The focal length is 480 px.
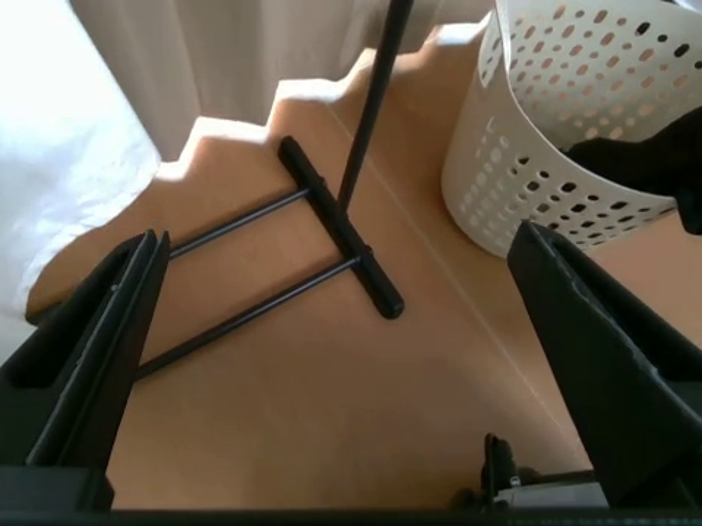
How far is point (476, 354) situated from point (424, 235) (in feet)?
0.79

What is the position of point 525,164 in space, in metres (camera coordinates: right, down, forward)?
(0.236, -0.136, 0.682)

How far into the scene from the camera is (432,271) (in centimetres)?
91.4

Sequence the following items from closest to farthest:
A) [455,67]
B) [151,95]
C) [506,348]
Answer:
[151,95], [506,348], [455,67]

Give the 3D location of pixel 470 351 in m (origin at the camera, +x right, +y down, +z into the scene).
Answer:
(0.205, 0.154, 0.861)

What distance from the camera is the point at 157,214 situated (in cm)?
88.1

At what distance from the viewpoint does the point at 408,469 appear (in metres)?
0.77

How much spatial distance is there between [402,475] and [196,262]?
19.77 inches

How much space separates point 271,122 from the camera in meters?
1.00

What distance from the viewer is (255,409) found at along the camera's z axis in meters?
0.77

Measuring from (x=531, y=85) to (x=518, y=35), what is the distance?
0.15 meters

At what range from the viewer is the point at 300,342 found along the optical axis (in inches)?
32.38

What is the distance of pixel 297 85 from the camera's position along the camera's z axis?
3.315 feet

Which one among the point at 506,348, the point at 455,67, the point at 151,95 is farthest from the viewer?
the point at 455,67

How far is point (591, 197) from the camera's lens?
0.67 metres

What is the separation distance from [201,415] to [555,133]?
0.88 metres

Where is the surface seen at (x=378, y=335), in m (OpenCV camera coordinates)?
(0.044, 0.126, 0.848)

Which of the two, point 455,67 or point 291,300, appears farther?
point 455,67

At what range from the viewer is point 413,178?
992 mm

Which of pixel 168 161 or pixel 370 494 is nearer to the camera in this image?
pixel 370 494

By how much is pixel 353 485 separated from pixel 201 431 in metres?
0.25

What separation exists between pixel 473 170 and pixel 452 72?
444 mm

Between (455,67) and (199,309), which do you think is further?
(455,67)
